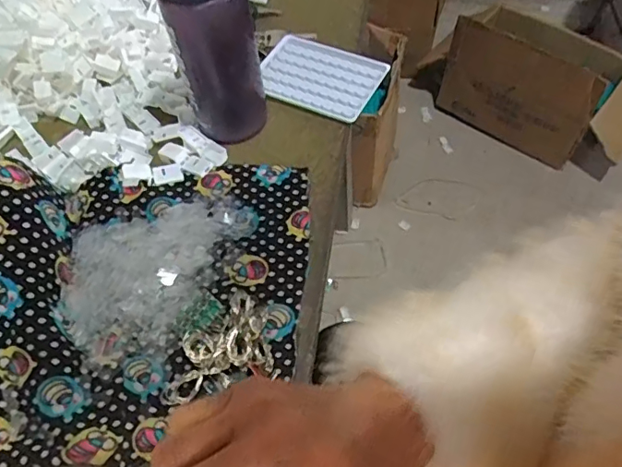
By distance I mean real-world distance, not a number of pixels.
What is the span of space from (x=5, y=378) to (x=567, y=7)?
5.810 feet

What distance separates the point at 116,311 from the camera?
412mm

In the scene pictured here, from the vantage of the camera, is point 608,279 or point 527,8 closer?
point 608,279

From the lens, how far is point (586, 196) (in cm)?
131.3

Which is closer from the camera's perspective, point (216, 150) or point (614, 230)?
point (614, 230)

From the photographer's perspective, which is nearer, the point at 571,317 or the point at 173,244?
the point at 571,317

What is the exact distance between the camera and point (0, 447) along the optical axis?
359mm

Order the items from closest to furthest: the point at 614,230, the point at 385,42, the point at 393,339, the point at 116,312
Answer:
the point at 393,339 < the point at 614,230 < the point at 116,312 < the point at 385,42

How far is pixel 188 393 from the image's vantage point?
0.37 m

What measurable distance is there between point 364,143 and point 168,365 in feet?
2.75

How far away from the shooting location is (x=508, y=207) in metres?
1.33

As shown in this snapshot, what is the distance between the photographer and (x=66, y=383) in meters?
0.38

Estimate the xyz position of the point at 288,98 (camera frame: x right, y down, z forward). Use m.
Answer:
(-0.024, -0.142, 0.543)

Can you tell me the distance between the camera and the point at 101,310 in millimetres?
413

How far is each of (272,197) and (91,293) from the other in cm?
17.2

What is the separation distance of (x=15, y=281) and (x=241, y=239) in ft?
0.57

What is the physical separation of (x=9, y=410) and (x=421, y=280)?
0.97 m

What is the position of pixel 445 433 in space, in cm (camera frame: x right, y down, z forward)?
(6.4, 9.5, 24.7)

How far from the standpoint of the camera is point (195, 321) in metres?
0.39

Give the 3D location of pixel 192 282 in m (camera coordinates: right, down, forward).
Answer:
(-0.097, 0.041, 0.425)

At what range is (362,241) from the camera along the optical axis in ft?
4.13

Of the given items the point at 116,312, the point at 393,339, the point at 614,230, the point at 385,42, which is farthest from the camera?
the point at 385,42

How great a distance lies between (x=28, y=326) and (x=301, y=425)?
0.26 metres
